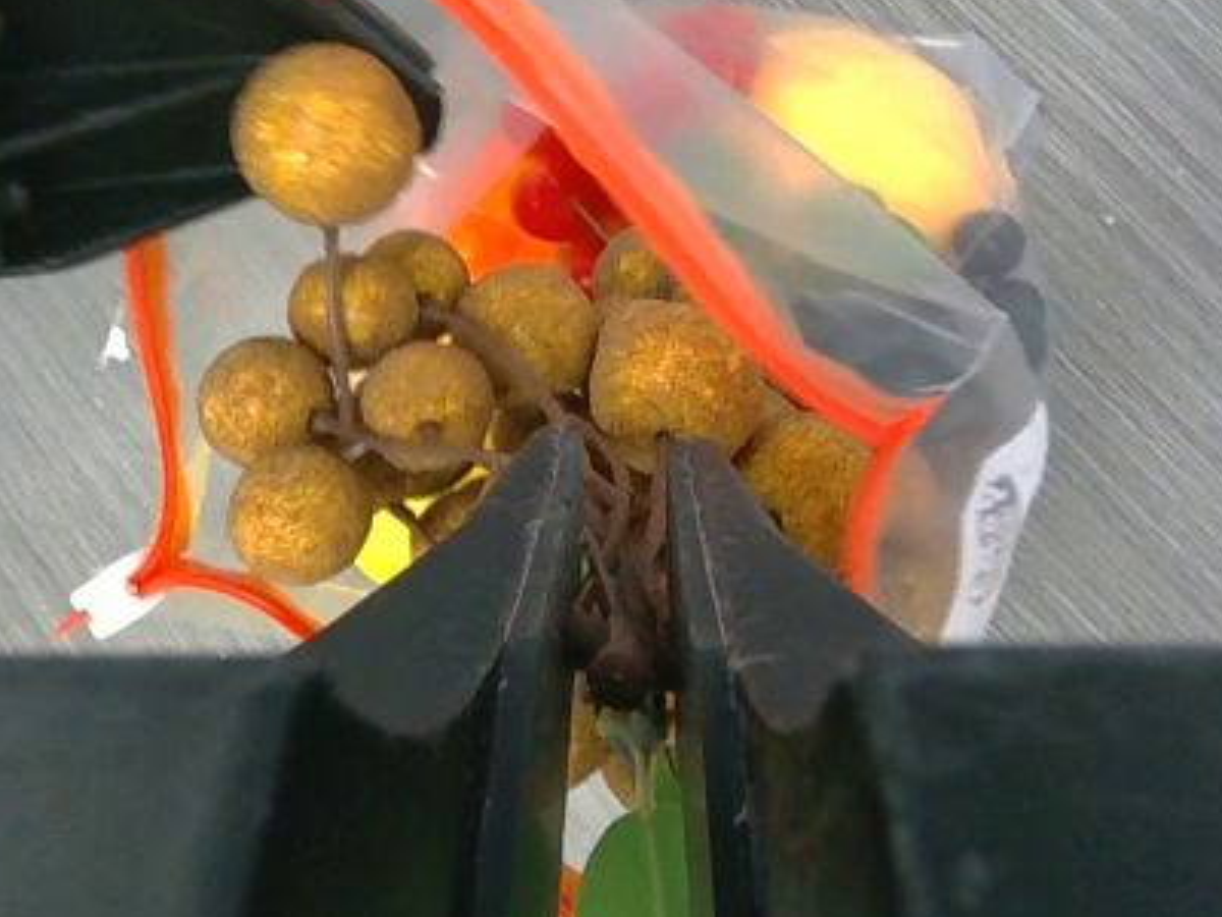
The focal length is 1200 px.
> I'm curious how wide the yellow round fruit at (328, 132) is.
2.7cm
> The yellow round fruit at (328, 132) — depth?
17.1cm or so.
